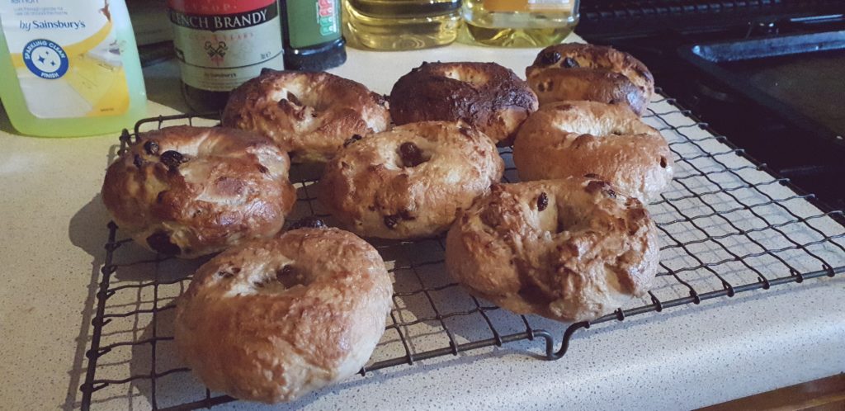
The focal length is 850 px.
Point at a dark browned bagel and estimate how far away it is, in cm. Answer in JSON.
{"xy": [199, 189], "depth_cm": 45.4}
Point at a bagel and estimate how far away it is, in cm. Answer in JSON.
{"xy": [284, 314], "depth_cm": 38.2}
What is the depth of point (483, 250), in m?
0.428
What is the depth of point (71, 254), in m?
0.480
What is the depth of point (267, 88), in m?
0.546
